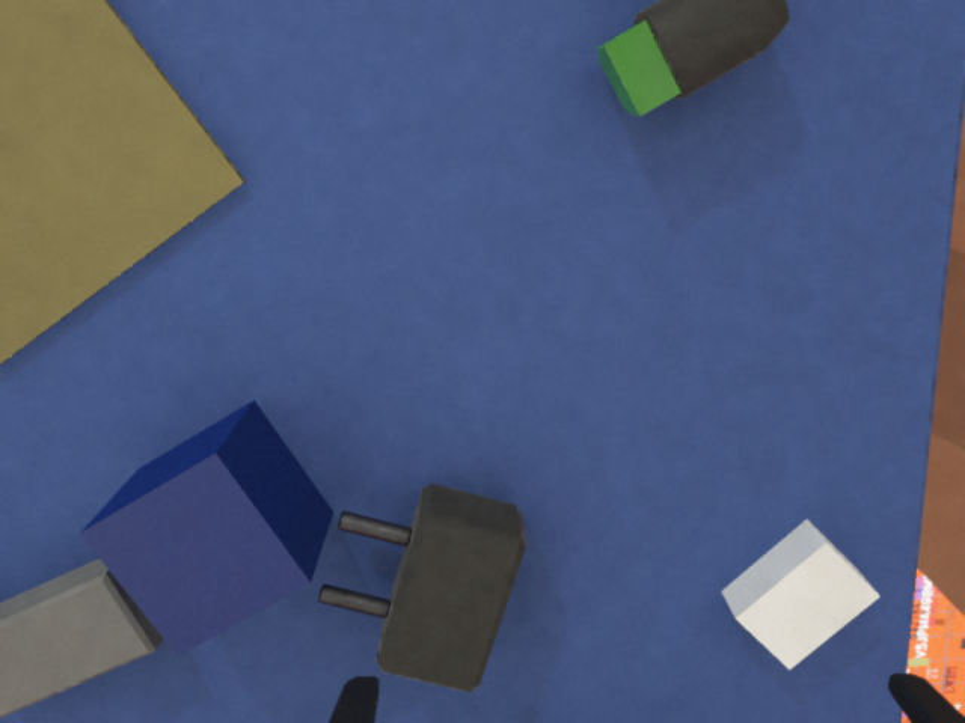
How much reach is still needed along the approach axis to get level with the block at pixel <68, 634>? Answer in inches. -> 2.5 in ahead.
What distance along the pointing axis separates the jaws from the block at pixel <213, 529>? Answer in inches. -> The block at pixel <213, 529>: 1.8 in.
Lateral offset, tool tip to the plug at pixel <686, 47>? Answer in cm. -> Maybe 1.6 cm right.
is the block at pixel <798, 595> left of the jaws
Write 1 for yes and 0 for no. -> 0
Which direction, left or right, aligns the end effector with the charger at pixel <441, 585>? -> The charger at pixel <441, 585>? left.
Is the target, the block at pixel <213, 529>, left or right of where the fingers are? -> Should be left.
